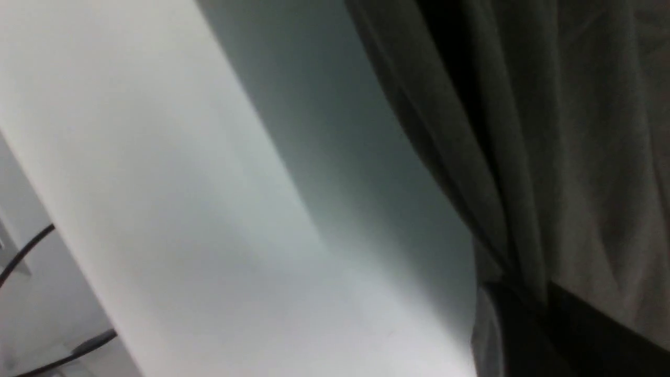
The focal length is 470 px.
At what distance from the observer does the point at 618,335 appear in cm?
9.3

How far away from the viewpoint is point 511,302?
0.108 metres

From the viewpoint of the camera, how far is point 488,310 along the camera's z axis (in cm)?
10.7

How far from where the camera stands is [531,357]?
86 mm

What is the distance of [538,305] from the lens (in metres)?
0.116
